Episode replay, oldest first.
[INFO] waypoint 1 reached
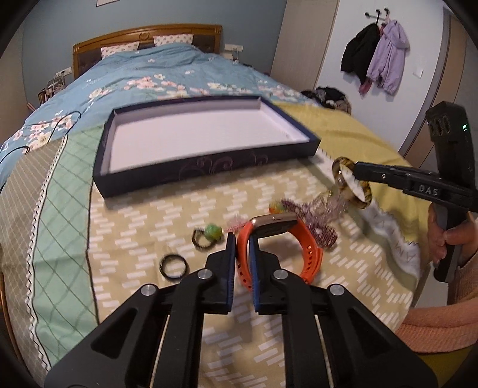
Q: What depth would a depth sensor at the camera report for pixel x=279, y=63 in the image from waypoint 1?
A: 210.0 centimeters
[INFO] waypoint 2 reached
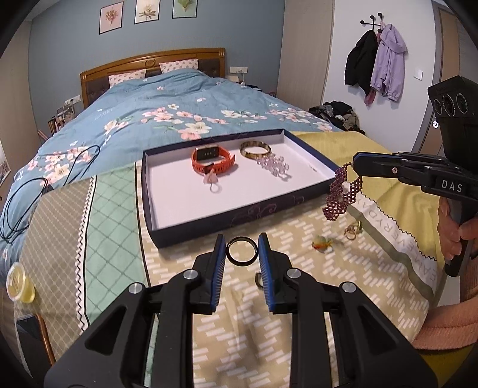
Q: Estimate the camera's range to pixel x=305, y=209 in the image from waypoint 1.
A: 19.5 centimeters
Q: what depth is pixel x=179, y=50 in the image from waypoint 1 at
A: 133.4 centimeters
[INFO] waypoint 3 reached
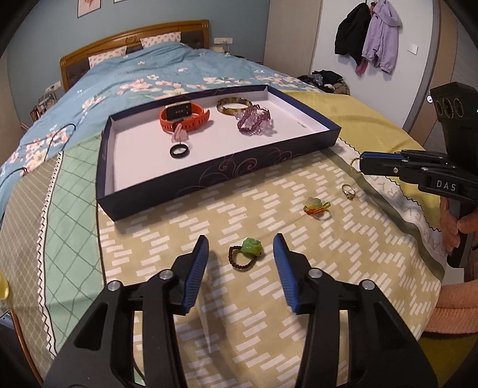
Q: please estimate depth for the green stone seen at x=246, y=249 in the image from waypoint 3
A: 12.8 centimeters
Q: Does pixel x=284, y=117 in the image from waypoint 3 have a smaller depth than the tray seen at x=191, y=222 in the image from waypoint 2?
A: no
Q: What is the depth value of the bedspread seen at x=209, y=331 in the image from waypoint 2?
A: 12.3 centimeters
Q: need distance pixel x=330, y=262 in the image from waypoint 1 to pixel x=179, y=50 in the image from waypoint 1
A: 201.1 centimeters
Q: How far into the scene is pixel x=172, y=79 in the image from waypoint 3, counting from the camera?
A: 70.6 centimeters
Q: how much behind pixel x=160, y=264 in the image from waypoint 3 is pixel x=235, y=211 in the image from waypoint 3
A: 3.9 centimeters
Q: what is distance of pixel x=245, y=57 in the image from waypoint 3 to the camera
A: 207.7 centimeters
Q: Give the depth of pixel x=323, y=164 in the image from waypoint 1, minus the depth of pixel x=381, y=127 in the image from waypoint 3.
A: -6.9 centimeters
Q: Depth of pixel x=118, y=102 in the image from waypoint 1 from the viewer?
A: 42.7 centimeters
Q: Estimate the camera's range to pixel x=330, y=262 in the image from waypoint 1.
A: 15.4 centimeters
